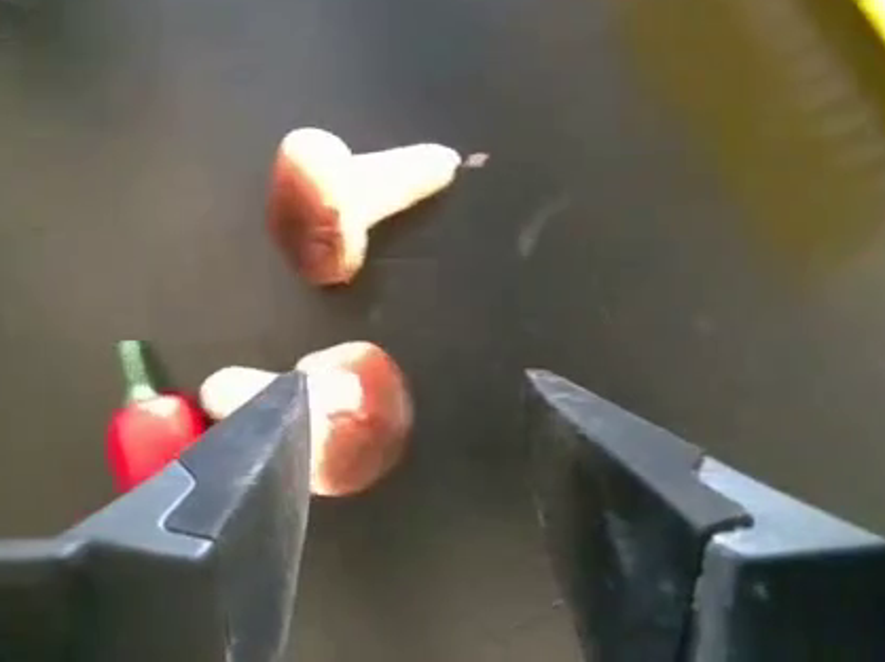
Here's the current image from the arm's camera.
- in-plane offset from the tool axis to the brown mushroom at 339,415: left: 0.6 inches; down: 0.6 inches
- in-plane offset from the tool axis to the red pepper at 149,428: left: 2.0 inches; down: 0.6 inches
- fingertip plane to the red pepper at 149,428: 0.7 inches
